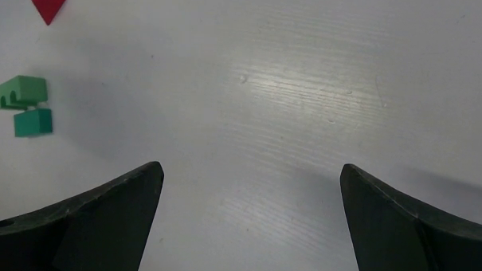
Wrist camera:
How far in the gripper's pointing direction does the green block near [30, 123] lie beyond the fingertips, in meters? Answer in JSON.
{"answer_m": 0.170}
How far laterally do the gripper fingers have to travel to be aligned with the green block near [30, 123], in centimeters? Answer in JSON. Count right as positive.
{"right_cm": -28.1}
